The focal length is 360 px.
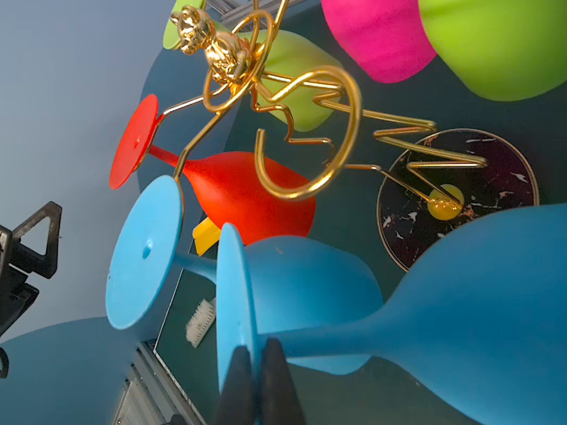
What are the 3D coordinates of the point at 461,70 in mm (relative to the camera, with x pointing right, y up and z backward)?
(110, 85, -229)

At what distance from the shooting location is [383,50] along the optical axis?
0.289 meters

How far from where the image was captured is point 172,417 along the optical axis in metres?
0.642

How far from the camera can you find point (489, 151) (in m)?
0.374

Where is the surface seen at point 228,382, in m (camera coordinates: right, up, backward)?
(-0.012, -0.033, -0.083)

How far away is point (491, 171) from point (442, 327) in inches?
11.77

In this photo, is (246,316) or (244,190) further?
(244,190)

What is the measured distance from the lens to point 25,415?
27.44 inches

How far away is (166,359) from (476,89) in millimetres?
682

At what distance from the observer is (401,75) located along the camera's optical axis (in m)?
0.307

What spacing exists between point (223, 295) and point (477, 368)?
0.078 m

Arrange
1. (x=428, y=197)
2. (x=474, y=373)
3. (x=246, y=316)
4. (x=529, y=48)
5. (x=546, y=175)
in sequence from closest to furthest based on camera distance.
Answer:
(x=246, y=316)
(x=474, y=373)
(x=529, y=48)
(x=546, y=175)
(x=428, y=197)

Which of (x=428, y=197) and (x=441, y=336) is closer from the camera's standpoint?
(x=441, y=336)

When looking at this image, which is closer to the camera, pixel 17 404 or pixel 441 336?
pixel 441 336

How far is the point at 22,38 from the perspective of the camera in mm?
568

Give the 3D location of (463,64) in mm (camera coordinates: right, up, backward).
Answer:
(108, 85, -220)

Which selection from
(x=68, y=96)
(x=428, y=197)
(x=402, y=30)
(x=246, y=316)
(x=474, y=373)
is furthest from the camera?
(x=68, y=96)

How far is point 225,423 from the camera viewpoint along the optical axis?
73mm

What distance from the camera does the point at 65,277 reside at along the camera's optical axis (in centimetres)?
69.5

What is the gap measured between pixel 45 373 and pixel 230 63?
2.479ft

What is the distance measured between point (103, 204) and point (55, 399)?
0.365 m

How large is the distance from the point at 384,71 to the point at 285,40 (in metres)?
0.096

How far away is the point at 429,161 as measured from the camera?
41.6cm
